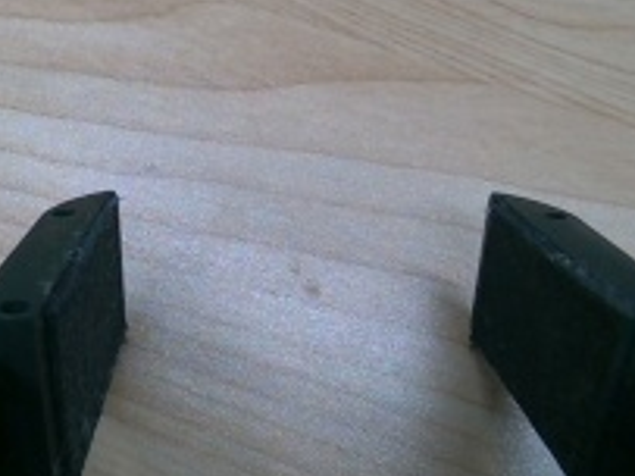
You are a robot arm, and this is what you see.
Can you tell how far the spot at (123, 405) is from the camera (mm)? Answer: 105
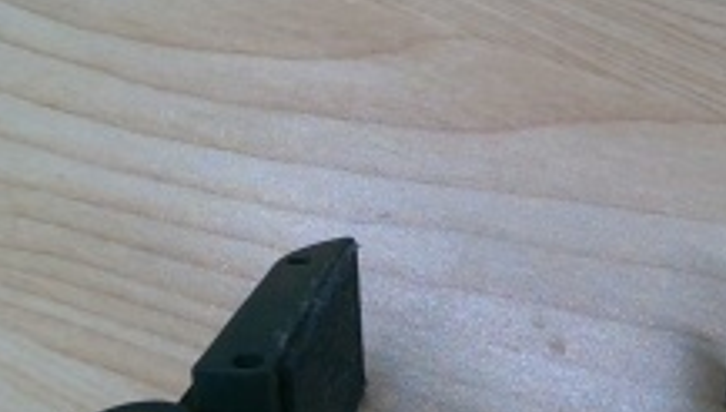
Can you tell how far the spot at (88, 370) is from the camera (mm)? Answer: 122
